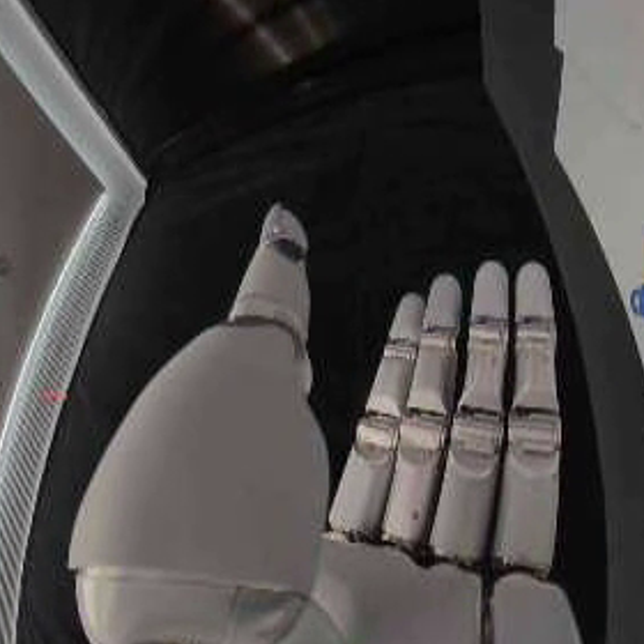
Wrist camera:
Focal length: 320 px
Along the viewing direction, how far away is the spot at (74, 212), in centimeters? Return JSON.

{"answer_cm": 128.0}

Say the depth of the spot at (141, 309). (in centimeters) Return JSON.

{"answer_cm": 118.3}

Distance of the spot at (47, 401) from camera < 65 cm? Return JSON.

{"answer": false}

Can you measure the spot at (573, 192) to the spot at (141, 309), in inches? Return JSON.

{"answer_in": 54.4}

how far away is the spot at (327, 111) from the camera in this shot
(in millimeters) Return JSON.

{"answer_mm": 1281}

